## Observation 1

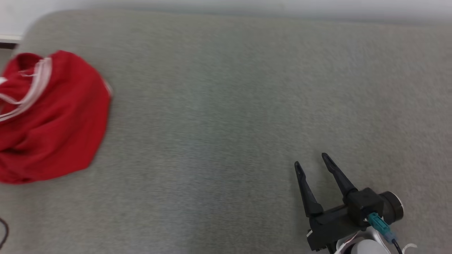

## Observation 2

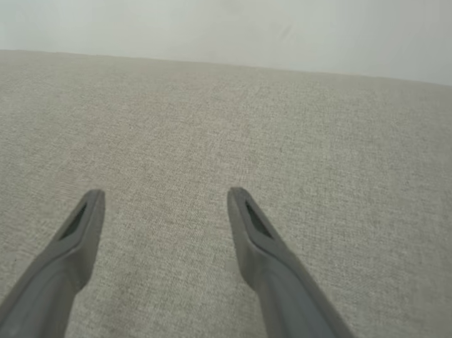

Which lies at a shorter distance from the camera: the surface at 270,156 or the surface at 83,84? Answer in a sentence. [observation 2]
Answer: The surface at 270,156 is closest.
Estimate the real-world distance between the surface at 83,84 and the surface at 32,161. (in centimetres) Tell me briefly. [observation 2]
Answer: About 12.6 centimeters.
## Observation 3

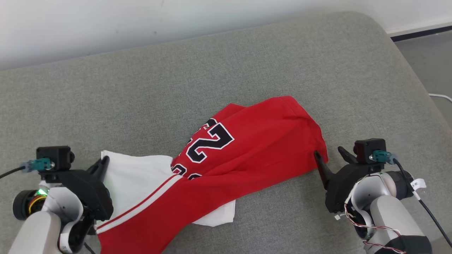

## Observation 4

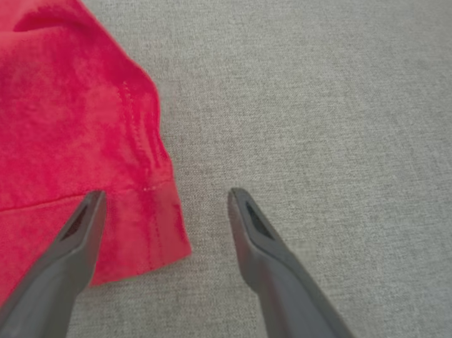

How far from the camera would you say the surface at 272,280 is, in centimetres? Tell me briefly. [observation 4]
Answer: Maybe 7.5 centimeters.
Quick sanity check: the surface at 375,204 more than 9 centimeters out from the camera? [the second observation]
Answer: Yes.
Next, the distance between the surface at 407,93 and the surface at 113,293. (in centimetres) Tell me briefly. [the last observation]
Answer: 19.5 centimeters or so.
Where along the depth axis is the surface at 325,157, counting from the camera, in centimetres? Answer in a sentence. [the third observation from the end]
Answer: It's 19.7 centimeters away.
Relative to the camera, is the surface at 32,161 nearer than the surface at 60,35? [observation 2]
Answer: Yes.
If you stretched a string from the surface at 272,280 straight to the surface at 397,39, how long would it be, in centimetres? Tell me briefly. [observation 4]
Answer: Best guess: 21.0 centimeters.
